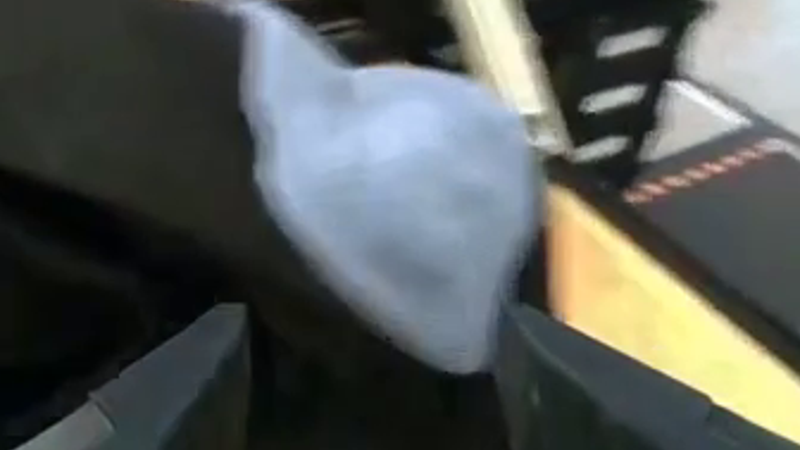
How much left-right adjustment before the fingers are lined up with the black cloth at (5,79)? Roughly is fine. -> left: 0.06 meters
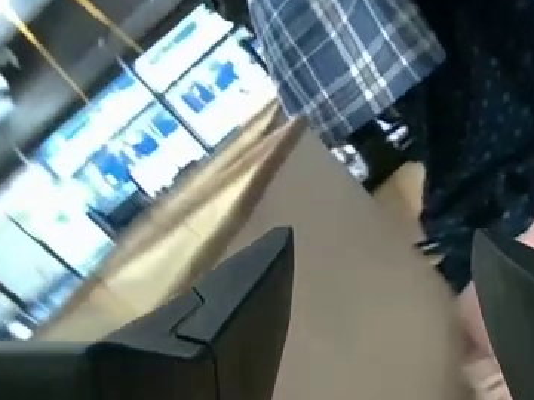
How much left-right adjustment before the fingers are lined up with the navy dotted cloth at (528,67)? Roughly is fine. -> right: 0.13 meters
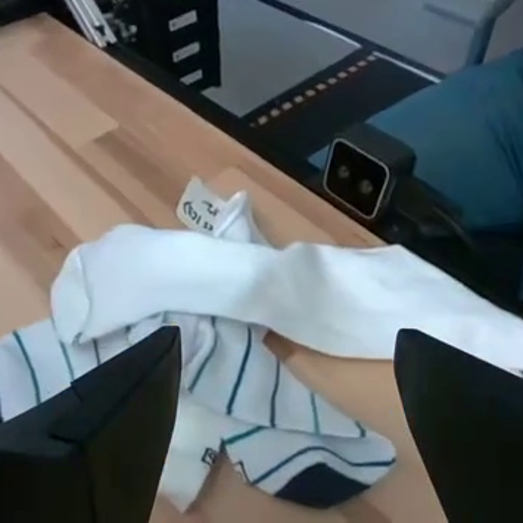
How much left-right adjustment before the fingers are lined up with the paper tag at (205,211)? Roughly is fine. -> left: 0.03 meters
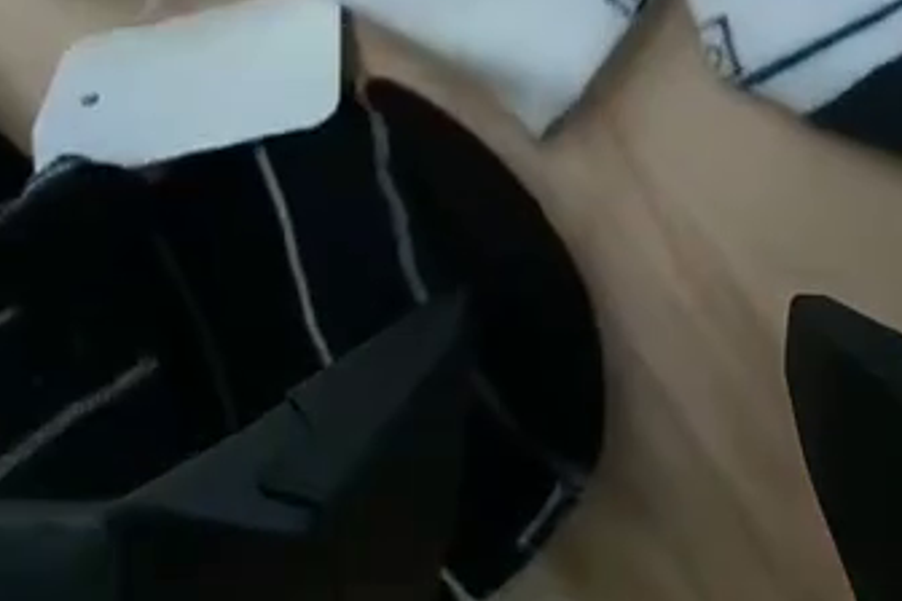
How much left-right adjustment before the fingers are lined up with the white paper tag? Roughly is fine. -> left: 0.07 meters
